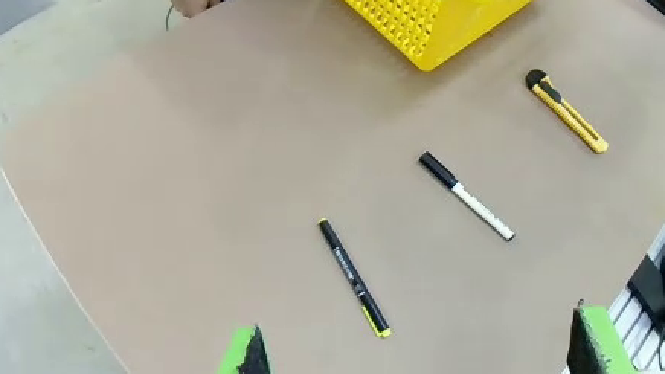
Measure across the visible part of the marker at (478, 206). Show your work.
Physical size ≈ 13.5 cm
Edge pixels: (423, 156), (512, 237)
Size in pixels = sqrt((512 - 423)^2 + (237 - 156)^2) = 120 px
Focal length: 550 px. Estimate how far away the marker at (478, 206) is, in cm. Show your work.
Depth = focal length * physical size / size in pixels = 550 * 13.5 / 120 = 61.9 cm
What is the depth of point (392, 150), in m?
0.622
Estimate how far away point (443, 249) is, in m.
0.579
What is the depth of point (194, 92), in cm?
59.8
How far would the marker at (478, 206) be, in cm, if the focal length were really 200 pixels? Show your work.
Depth = focal length * physical size / size in pixels = 200 * 13.5 / 120 = 22.5 cm
